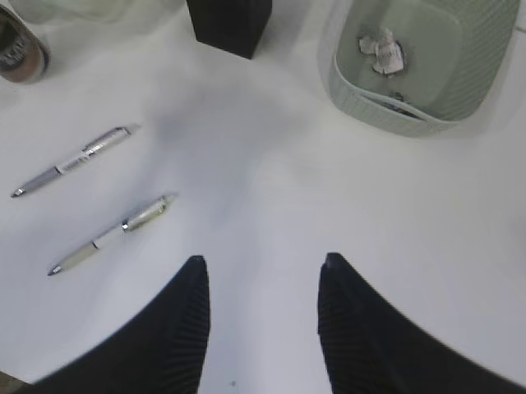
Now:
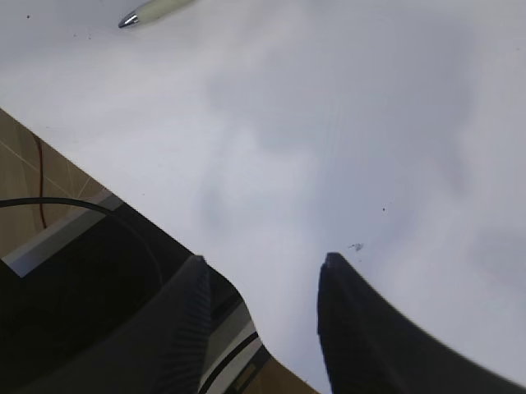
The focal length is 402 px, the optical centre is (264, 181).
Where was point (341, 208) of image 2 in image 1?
[219, 361]
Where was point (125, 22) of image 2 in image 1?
[52, 271]
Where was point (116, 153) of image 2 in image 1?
[53, 365]
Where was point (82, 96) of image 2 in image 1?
[22, 329]
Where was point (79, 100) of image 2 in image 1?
[20, 332]
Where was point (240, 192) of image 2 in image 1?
hidden
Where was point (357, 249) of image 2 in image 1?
[233, 385]
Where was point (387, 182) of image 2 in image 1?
[243, 336]
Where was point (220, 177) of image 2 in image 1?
hidden
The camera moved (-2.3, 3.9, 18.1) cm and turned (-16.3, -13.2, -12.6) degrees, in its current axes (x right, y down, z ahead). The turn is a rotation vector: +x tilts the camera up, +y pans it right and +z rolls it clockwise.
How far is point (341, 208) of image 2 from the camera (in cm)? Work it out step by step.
Same point in image 1: (219, 361)
Lens distortion: small
Corrected for the turn = (219, 361) rotated by (16.3, 13.2, 12.6) degrees = (289, 233)
Disparity in x = 289 - 341 = -52 px
Pixels from centre = 289 - 264 = 25 px
Depth = (focal length * move right - pixels from centre * move ahead) / disparity = (402 * (-2.3) - 25 * 18.1) / (-52) = (-924.6 - 452.5) / (-52) = -1377.1 / (-52) = 26.5 cm
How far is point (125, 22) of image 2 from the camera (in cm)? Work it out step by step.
Same point in image 1: (52, 271)
Lens distortion: small
Corrected for the turn = (52, 271) rotated by (16.3, 13.2, 12.6) degrees = (159, 119)
Disparity in y = 119 - 22 = 97 px
Pixels from centre = 119 - 181 = -62 px
Depth = (focal length * move down - pixels from centre * move ahead) / disparity = (402 * 3.9 - (-62) * 18.1) / 97 = (1567.8 - (-1122.2)) / 97 = 2690 / 97 = 27.7 cm
